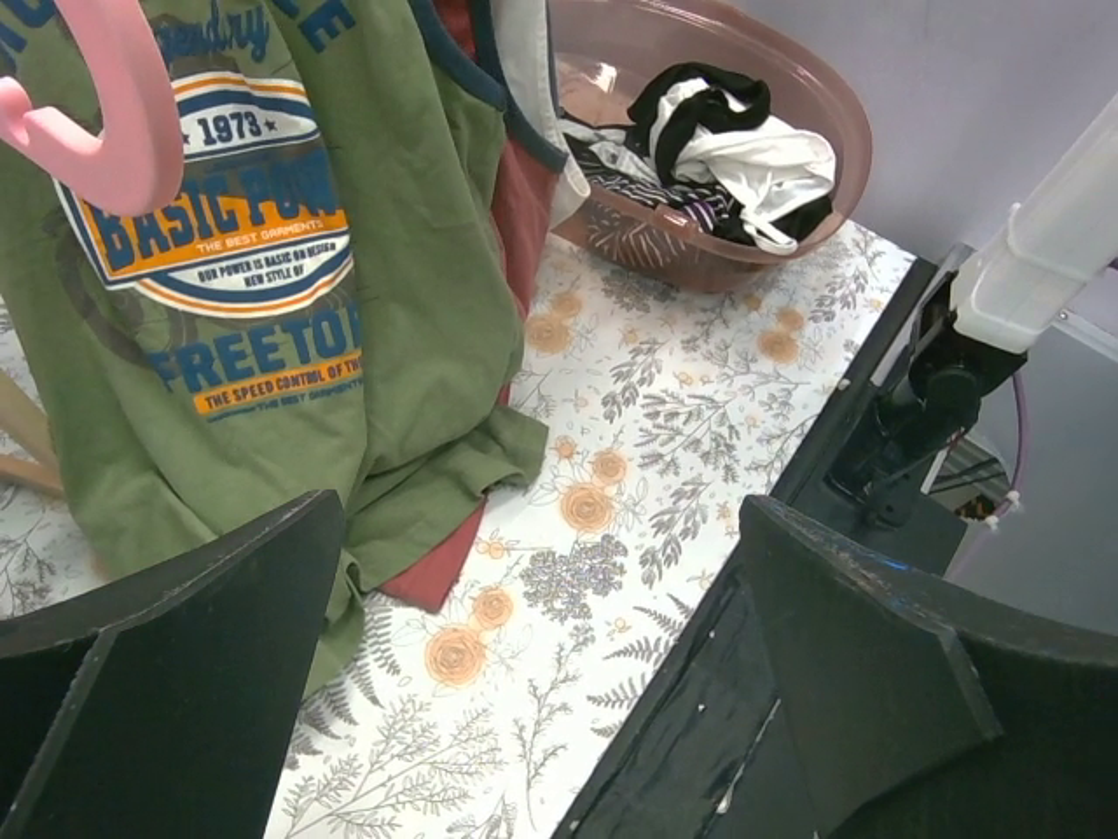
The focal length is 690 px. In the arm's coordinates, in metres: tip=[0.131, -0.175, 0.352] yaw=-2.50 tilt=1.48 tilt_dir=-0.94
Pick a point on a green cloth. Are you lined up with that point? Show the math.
Green cloth: at (227, 371)
Where the gripper would land, going straight down: (461, 758)
Gap right in the image ≈ -0.161 m
Gap up in the image ≈ 0.190 m
Image right, in the arm's axes = (cos(yaw), sin(yaw)) = (cos(-2.50), sin(-2.50)) = (-0.801, -0.598)
Image up, in the arm's axes = (-sin(yaw), cos(yaw)) = (0.598, -0.801)
Move = gap right * image right + gap up * image up = -0.161 * (-0.801, -0.598) + 0.190 * (0.598, -0.801) = (0.243, -0.056) m
New position = tip + move = (0.131, -0.175) + (0.243, -0.056) = (0.374, -0.231) m
Length of the move = sqrt(0.243^2 + (-0.056)^2) = 0.249 m
Lined up (within 0.02 m)? 0.249 >= 0.02, so no
